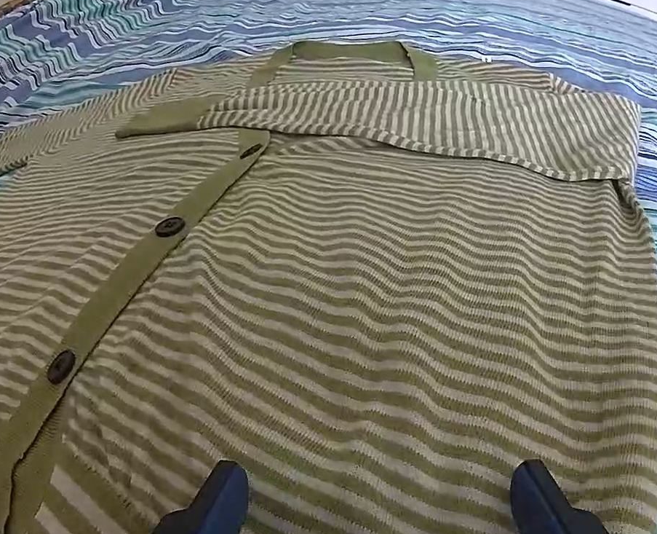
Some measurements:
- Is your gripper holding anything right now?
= No, my gripper is open and doesn't appear to be holding anything.
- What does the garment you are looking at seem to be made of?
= Knitted fabric
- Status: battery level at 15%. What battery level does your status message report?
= The status message reports a battery level of 15%.
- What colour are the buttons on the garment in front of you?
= The buttons are dark, close to black.
- In this photo, does the surface at <540, 317> lie less than 0.26 m from the point the shot was taken from? Write 1 for yes and 0 for no.
= 1
